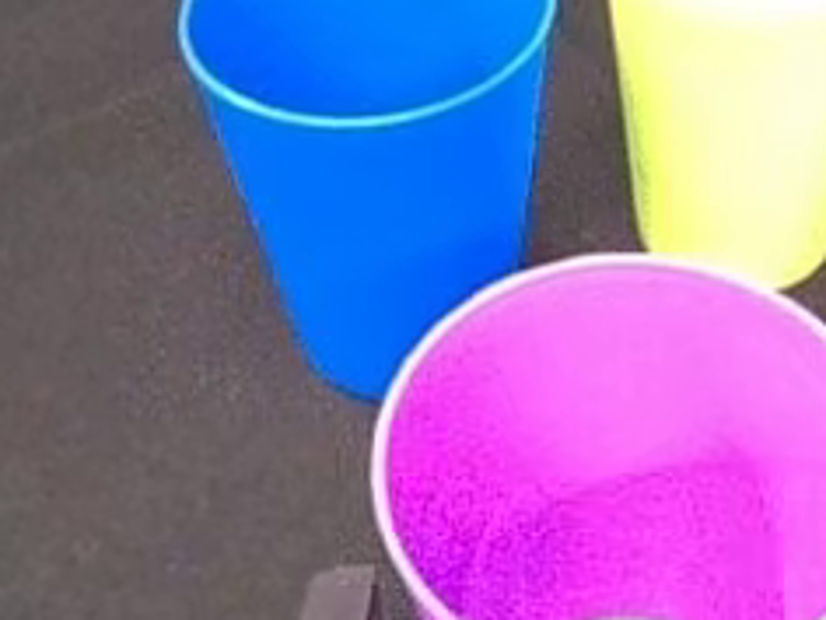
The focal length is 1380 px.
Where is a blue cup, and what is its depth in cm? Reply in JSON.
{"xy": [362, 36], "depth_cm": 27.2}
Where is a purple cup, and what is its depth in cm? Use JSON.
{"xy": [635, 457], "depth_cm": 21.3}
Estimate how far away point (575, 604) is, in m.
0.230
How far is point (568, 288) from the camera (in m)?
0.190
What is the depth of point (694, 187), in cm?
27.2
